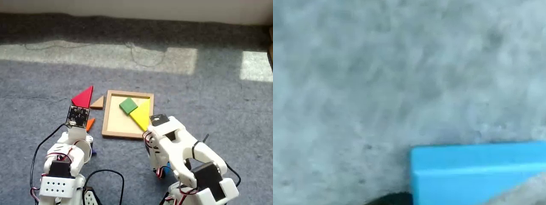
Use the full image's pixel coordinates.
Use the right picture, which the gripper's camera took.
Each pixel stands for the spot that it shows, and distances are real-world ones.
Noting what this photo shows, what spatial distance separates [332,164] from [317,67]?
0.103ft

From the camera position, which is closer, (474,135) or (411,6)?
(411,6)

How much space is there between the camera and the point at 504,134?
93mm

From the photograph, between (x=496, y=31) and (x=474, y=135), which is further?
(x=474, y=135)

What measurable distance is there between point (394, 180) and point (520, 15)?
0.183 feet

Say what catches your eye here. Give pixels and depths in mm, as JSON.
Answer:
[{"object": "light blue triangle", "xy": [480, 171], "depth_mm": 87}]

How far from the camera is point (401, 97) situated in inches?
3.26

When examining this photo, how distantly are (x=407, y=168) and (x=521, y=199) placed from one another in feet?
0.129

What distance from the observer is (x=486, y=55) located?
76 millimetres

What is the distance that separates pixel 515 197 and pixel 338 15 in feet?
0.252

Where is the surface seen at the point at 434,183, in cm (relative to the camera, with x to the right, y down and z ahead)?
(0.6, 1.9, 8.9)

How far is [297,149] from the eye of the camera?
93 millimetres

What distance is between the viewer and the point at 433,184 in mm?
89

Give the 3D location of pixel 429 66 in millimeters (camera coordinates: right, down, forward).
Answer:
(4, -7, 77)

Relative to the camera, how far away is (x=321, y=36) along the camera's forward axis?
7.2 centimetres

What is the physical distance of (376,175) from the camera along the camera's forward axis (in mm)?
102

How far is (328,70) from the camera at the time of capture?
0.252 feet
